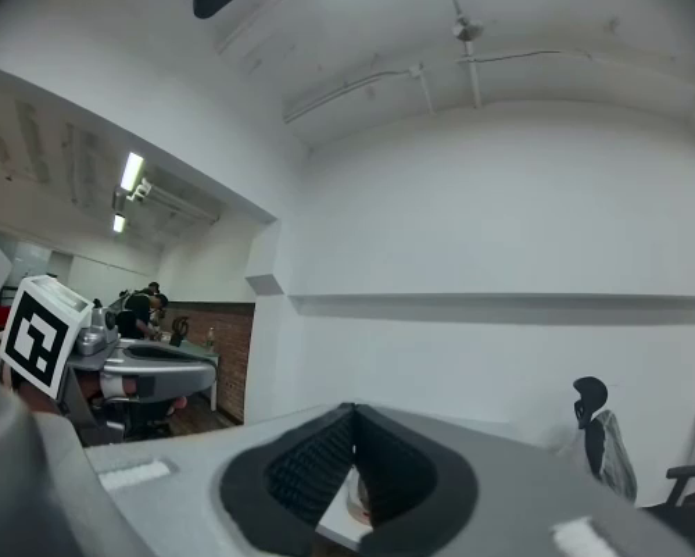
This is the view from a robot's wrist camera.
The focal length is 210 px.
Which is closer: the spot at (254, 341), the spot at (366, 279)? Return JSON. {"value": "spot at (366, 279)"}
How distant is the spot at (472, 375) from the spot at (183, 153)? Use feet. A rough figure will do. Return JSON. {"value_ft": 7}
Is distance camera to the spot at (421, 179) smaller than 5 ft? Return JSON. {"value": true}
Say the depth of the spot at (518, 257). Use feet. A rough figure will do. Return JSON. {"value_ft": 3}
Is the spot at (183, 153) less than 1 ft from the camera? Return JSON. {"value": false}
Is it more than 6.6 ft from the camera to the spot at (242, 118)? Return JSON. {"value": false}
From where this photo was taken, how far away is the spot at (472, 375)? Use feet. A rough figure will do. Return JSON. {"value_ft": 3}
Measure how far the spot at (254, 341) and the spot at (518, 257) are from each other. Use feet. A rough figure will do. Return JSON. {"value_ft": 6}
